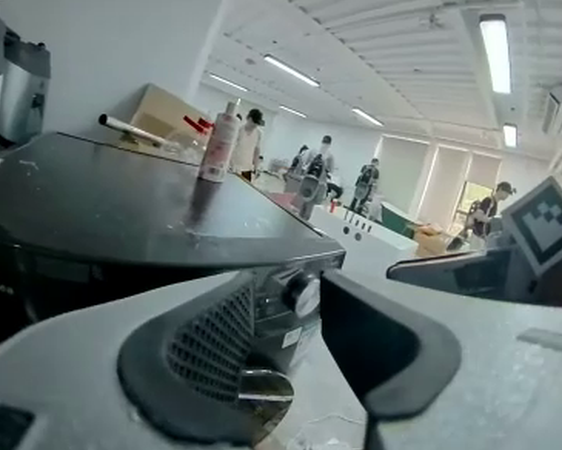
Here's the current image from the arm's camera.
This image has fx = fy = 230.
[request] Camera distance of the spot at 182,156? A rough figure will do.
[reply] 0.9 m.
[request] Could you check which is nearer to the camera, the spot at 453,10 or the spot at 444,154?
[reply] The spot at 453,10.
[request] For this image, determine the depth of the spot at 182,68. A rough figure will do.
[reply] 1.3 m.
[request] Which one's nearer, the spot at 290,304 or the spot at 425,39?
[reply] The spot at 290,304.
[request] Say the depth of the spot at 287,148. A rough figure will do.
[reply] 5.3 m.
